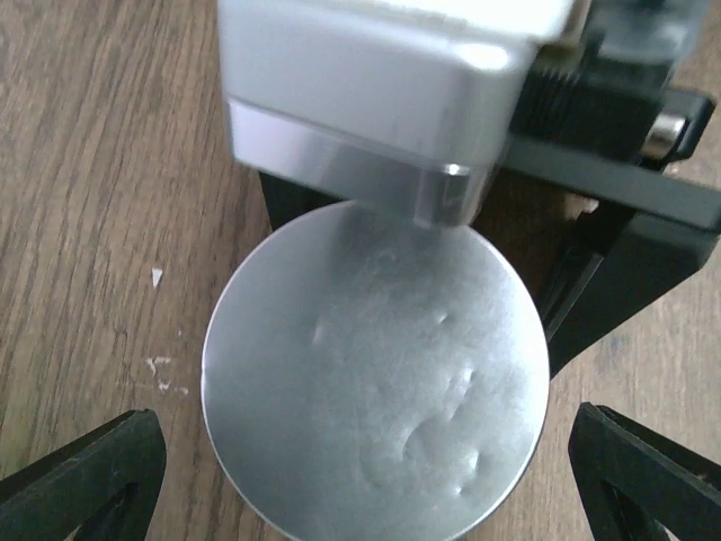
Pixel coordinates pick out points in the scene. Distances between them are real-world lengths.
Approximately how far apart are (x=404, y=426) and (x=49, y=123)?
0.763 feet

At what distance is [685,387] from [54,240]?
0.868ft

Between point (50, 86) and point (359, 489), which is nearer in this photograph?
point (359, 489)

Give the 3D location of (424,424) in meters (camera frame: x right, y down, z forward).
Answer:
(0.013, 0.033, 0.098)

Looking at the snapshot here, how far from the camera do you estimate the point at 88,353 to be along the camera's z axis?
0.186 m

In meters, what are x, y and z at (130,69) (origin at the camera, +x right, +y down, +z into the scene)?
(-0.117, -0.102, 0.218)

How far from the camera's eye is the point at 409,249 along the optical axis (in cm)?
10.7

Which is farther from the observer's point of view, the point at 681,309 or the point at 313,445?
the point at 681,309

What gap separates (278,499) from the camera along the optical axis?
0.097 m

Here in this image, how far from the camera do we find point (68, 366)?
0.186 m

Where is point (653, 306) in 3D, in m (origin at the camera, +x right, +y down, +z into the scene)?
(0.104, 0.011, 0.157)

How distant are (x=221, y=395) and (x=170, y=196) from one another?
0.408 feet

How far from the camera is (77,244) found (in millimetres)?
199

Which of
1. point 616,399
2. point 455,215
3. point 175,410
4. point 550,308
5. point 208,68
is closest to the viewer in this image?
point 455,215

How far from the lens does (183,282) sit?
0.187m

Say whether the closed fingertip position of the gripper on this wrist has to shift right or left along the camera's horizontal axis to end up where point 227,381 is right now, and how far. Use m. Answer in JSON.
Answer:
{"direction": "left", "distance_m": 0.034}

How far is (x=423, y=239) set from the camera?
0.108 meters

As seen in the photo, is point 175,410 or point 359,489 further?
point 175,410

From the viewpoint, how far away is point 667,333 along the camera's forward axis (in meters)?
0.154

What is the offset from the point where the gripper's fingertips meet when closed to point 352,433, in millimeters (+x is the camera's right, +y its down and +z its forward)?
(-4, 1, 4)

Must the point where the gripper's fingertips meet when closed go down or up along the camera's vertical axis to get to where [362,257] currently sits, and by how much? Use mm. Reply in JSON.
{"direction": "up", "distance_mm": 39}

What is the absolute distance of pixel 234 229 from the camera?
18.9 centimetres

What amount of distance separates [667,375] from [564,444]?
0.141 feet

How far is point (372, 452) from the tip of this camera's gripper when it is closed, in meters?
0.005

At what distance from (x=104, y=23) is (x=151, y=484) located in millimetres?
240

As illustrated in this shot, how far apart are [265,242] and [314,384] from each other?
0.038 metres

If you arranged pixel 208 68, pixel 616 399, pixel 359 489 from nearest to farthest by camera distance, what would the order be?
pixel 359 489, pixel 616 399, pixel 208 68
